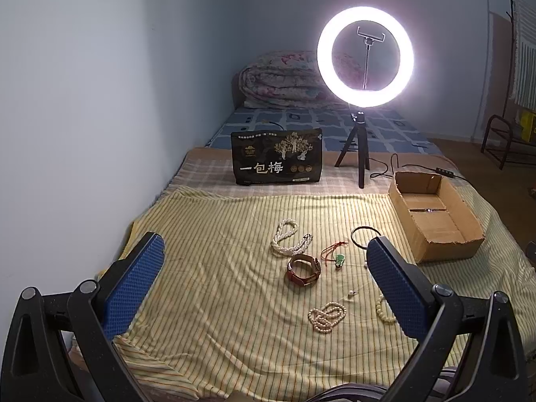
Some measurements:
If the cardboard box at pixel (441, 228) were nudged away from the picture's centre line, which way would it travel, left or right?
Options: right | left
right
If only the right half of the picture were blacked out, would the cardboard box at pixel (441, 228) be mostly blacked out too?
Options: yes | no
yes
